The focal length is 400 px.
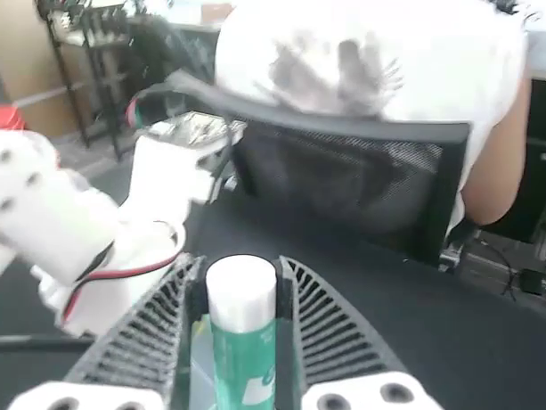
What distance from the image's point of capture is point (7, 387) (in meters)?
0.383

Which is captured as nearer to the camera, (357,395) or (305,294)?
(357,395)

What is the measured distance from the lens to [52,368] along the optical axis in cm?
39.7

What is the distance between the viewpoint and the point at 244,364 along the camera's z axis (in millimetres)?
130

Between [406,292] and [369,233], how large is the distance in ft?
0.372

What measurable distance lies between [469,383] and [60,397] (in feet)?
1.316

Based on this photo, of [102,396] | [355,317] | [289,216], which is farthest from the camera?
[289,216]

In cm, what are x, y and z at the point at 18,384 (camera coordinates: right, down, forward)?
(-24.3, 17.1, 38.4)

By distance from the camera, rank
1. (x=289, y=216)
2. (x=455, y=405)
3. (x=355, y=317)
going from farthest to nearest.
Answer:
(x=289, y=216)
(x=455, y=405)
(x=355, y=317)

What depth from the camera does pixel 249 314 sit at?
0.392 ft

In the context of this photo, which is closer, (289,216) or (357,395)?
(357,395)

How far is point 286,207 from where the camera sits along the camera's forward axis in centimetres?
59.8

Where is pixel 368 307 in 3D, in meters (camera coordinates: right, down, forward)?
(0.106, 0.114, 0.453)

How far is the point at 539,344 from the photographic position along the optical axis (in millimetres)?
411

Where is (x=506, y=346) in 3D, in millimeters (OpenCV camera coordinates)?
(234, 142, 411)

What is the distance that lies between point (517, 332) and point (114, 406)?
46.0 centimetres

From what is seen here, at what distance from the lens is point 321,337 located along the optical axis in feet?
0.311

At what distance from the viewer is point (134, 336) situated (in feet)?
0.305

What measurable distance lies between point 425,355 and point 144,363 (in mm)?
383

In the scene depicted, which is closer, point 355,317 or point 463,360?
point 355,317

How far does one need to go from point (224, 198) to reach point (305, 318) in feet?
1.717

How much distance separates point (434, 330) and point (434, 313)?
0.88 inches

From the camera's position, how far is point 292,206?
23.73 inches
